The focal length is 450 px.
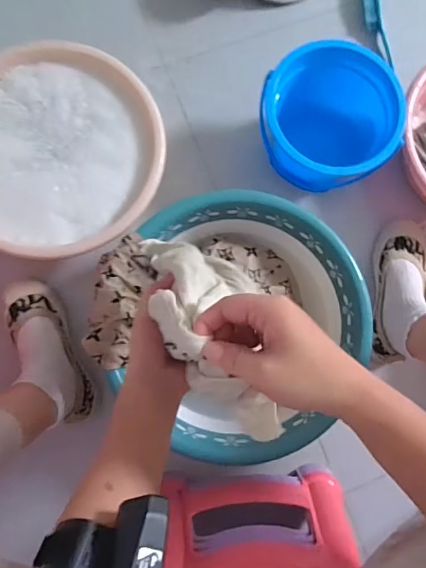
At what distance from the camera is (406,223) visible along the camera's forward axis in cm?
74.8

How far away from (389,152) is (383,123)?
0.072m

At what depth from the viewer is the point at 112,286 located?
617mm

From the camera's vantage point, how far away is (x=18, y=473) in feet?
1.930

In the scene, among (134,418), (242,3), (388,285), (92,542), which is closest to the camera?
(92,542)

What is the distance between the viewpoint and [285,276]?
2.256ft

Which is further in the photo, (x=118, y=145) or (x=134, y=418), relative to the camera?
(x=118, y=145)

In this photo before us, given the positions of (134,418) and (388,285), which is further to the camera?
(388,285)

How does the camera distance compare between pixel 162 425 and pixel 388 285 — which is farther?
pixel 388 285

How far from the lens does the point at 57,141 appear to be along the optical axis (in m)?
0.695

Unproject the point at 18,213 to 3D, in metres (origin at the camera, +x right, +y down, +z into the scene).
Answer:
(-0.279, -0.103, 0.675)

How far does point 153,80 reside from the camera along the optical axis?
800 millimetres

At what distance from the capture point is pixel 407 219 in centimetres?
74.7

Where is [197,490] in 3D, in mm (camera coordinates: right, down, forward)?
(-20, 307, 671)

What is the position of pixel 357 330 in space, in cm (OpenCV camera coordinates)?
(20.7, 6.7, 62.8)

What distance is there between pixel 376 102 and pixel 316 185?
6.09 inches

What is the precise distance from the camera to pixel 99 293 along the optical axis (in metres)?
0.612

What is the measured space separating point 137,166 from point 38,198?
0.152m

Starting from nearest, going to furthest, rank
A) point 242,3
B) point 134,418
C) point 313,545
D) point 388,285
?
point 134,418, point 313,545, point 388,285, point 242,3

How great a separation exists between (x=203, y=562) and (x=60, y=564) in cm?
25.2

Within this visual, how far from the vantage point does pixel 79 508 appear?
0.327m

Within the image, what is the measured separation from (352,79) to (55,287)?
1.847ft

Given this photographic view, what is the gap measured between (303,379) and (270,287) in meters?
0.404
